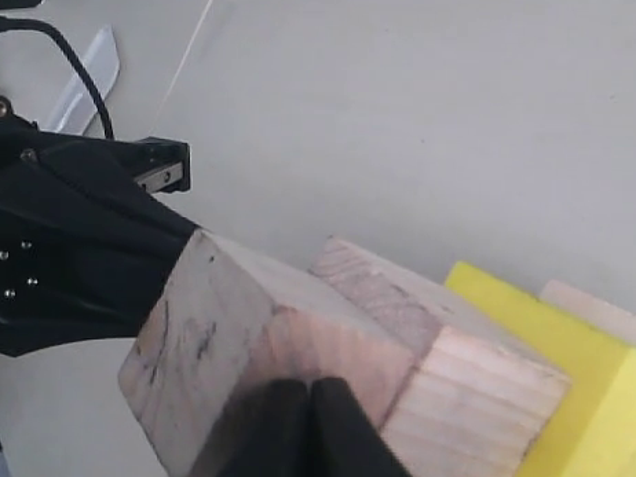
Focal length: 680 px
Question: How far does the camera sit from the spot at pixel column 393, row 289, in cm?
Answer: 14.6 cm

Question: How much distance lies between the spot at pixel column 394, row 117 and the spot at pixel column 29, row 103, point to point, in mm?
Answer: 995 mm

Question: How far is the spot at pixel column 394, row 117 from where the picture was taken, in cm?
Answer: 47.8 cm

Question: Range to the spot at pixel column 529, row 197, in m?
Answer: 0.371 m

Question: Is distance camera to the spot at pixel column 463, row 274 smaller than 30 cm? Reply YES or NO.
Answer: YES

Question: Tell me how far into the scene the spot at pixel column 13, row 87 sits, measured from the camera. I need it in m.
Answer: 1.411 m

